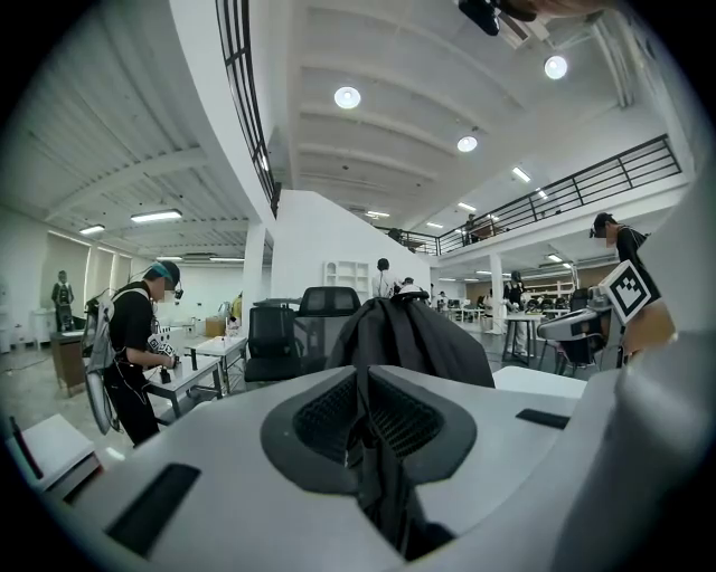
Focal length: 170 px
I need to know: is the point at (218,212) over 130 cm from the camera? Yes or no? yes
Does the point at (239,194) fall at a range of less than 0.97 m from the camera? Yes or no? no
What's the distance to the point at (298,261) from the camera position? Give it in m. 3.342
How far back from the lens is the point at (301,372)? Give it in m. 0.857
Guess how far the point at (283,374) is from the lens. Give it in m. 1.241
